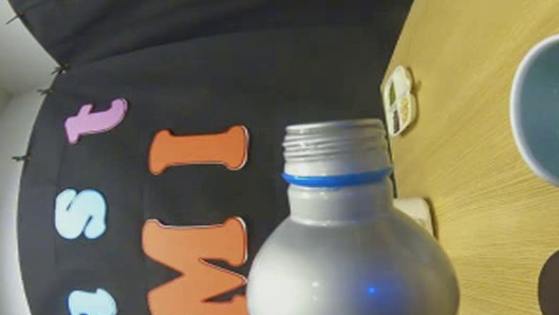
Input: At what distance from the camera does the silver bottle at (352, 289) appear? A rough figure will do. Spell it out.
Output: Seventy-three millimetres
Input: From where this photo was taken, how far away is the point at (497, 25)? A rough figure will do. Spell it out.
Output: Two hundred forty-six millimetres
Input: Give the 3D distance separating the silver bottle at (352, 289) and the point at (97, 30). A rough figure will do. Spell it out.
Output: One thousand one hundred thirty-three millimetres
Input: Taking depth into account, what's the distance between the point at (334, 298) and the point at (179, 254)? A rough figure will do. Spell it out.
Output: Seven hundred ninety-nine millimetres
